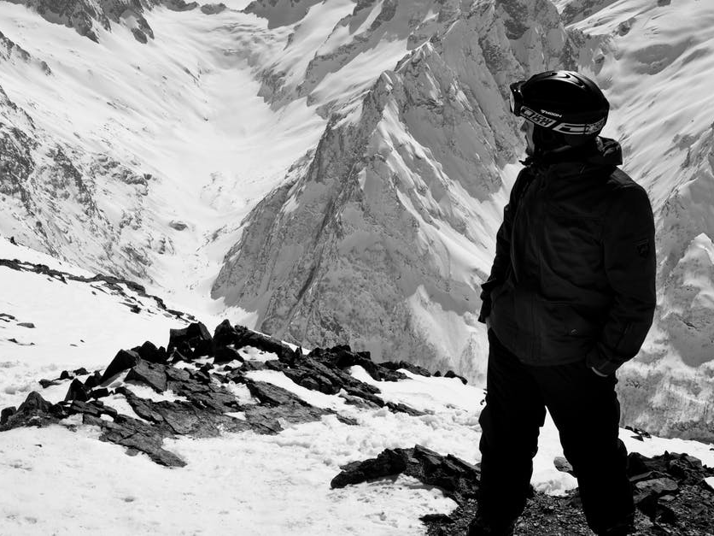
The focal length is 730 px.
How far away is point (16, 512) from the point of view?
6.72m

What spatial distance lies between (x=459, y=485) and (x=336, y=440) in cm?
259

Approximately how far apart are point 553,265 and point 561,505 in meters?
3.91

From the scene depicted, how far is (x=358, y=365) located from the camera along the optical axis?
56.7 ft

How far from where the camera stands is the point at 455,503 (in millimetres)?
7861

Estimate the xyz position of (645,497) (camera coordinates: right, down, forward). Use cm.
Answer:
(319, 254, 826)

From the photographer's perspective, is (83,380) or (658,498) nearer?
(658,498)

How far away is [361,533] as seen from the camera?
6981 mm

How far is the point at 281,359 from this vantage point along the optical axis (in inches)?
618

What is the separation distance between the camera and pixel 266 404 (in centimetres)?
1227

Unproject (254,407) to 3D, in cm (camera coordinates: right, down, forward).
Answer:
(-170, 230, 1202)

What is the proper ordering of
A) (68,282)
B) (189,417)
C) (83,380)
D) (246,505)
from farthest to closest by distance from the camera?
(68,282), (83,380), (189,417), (246,505)

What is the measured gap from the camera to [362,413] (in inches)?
505

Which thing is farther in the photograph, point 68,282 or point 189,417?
point 68,282

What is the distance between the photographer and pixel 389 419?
12.5 metres

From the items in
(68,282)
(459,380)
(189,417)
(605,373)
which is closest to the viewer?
(605,373)

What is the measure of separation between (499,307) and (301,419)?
684cm

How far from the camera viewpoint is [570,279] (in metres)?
5.28

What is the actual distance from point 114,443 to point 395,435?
4.16 meters

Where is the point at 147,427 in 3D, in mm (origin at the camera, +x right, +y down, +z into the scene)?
(-2902, 2200, 10032)

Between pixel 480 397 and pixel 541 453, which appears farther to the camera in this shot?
pixel 480 397

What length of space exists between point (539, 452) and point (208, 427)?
513cm

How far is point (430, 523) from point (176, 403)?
529 centimetres
